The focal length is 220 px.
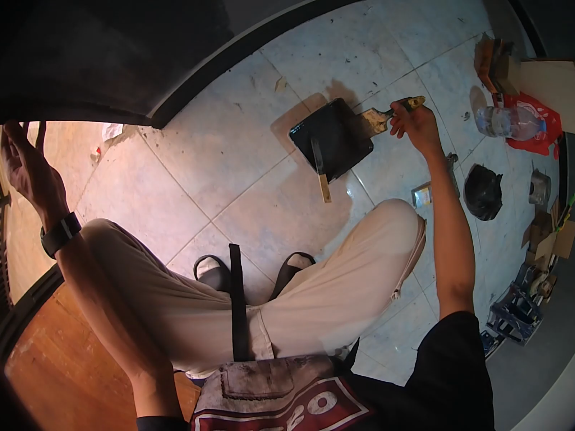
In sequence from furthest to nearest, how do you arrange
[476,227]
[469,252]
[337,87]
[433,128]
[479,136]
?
1. [476,227]
2. [479,136]
3. [337,87]
4. [433,128]
5. [469,252]

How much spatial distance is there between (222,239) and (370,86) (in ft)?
1.993

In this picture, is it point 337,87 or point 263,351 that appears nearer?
point 263,351

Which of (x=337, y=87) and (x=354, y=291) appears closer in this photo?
(x=354, y=291)

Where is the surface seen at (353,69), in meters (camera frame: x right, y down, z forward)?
(0.177, -0.410, 0.505)

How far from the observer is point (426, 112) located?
0.337 metres

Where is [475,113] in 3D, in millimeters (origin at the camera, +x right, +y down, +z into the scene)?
(734, -409, 573)

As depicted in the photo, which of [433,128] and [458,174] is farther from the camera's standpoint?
[458,174]

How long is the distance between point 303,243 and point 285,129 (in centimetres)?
32.8

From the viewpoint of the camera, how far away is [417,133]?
1.151 feet

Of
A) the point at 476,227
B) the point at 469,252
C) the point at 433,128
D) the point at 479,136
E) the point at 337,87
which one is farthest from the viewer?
the point at 476,227

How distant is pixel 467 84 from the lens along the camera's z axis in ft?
1.717

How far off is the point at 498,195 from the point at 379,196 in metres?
0.575

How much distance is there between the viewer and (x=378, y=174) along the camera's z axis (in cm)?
61.5

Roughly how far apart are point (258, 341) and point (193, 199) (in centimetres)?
40.5

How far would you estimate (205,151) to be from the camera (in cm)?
53.5

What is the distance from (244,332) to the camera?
12.86 inches

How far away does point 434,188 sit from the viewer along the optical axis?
35.0cm

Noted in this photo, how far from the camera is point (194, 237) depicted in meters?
0.603

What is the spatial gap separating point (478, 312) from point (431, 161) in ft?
4.753

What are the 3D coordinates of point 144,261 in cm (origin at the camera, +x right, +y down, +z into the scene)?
(-22.1, 7.0, 28.3)

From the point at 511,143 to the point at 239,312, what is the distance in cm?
129.1

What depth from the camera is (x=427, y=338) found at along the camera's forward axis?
260 millimetres
